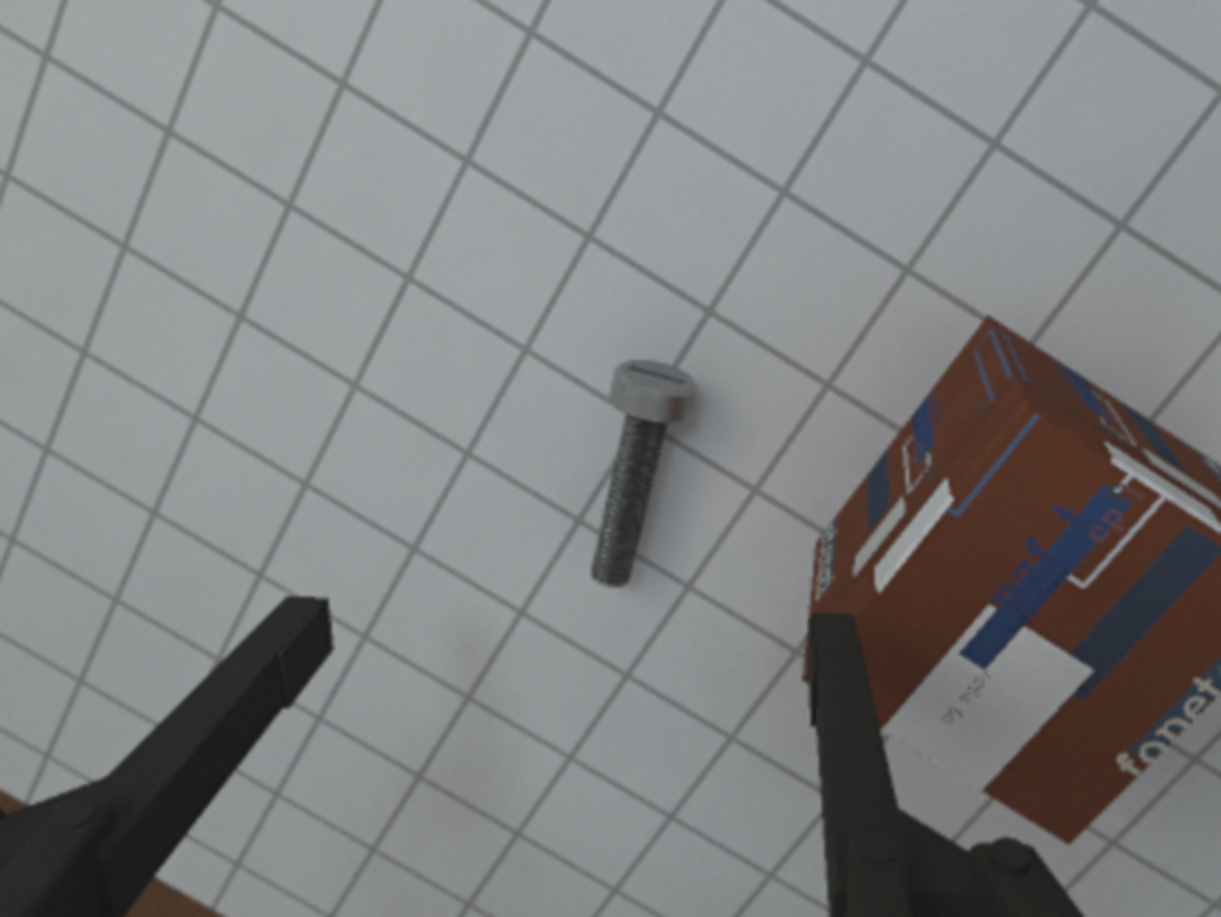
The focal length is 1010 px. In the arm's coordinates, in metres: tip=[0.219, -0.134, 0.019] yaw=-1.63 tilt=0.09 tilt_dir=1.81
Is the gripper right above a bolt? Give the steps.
Bolt: pixel (637, 459)
Spot straight below the gripper: (640, 485)
Error right in the picture ≈ 0.000 m
Error up in the picture ≈ 0.007 m
Picture right, in the arm's axes = (cos(yaw), sin(yaw)) = (cos(-1.63), sin(-1.63)) = (-0.059, -0.998)
Picture up, in the arm's axes = (-sin(yaw), cos(yaw)) = (0.998, -0.059)
Move = error right · picture right + error up · picture up = 0.000 · (-0.059, -0.998) + 0.007 · (0.998, -0.059) = (0.007, 0.000) m
Goal = tip + move = (0.219, -0.134) + (0.007, 0.000) = (0.226, -0.134) m
Distance to move = √(0.007² + 0.000²) = 0.007 m
Lined up (within 0.02 m)? 0.007 < 0.02, so yes
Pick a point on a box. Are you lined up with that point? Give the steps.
Box: pixel (1047, 583)
Spot straight below the gripper: (640, 485)
Error right in the picture ≈ 0.082 m
Error up in the picture ≈ 0.008 m (measured parallel to the ground, though from here the point appears below the landing spot)
Picture right, in the arm's axes = (cos(yaw), sin(yaw)) = (cos(-1.63), sin(-1.63)) = (-0.059, -0.998)
Picture up, in the arm's axes = (-sin(yaw), cos(yaw)) = (0.998, -0.059)
Move = error right · picture right + error up · picture up = 0.082 · (-0.059, -0.998) + 0.008 · (0.998, -0.059) = (0.003, -0.082) m
Goal = tip + move = (0.219, -0.134) + (0.003, -0.082) = (0.222, -0.216) m
Distance to move = √(0.003² + (-0.082)²) = 0.082 m
Lined up (within 0.02 m)? 0.082 ≥ 0.02, so no
